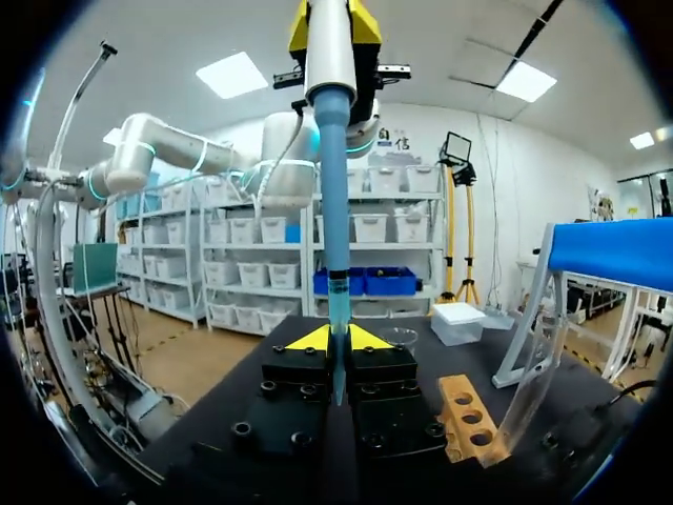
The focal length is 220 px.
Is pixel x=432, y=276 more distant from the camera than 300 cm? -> no
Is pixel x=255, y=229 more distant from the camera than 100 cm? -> yes
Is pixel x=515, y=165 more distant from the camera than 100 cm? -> yes
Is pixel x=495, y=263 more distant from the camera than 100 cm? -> yes
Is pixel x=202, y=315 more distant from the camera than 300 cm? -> no
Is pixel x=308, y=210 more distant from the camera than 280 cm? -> no
